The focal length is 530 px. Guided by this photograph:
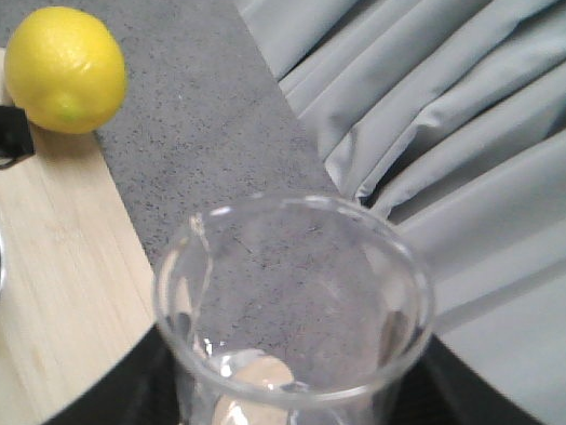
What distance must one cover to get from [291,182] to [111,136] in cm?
21.0

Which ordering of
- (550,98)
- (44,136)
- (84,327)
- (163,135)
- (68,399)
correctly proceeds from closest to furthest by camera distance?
(68,399) < (84,327) < (44,136) < (163,135) < (550,98)

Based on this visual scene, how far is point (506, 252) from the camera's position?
1.801 ft

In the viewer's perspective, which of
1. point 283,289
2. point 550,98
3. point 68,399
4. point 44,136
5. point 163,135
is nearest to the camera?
point 283,289

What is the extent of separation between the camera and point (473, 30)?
0.506 meters

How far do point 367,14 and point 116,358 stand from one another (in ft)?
1.545

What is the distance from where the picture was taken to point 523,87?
1.630ft

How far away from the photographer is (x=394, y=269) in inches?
4.14

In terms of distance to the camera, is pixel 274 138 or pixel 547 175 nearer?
pixel 547 175

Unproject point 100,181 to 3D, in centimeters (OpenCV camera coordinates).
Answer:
(-11.4, -2.0, 33.3)

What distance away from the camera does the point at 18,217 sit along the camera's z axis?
281mm

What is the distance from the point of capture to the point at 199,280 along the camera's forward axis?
11.1cm

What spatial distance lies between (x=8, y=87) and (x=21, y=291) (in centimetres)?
11.4

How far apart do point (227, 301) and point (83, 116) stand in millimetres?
206

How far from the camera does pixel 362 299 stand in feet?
0.381

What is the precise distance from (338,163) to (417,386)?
0.540 metres

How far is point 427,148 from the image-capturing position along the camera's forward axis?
21.77 inches

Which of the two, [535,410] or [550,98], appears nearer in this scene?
[550,98]

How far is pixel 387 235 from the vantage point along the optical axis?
0.104 metres

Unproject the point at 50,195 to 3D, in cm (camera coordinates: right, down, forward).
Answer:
(-13.0, -1.0, 30.1)

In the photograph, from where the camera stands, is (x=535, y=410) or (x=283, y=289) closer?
(x=283, y=289)

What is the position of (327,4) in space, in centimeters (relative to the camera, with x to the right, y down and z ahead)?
(5.2, -23.9, 60.9)
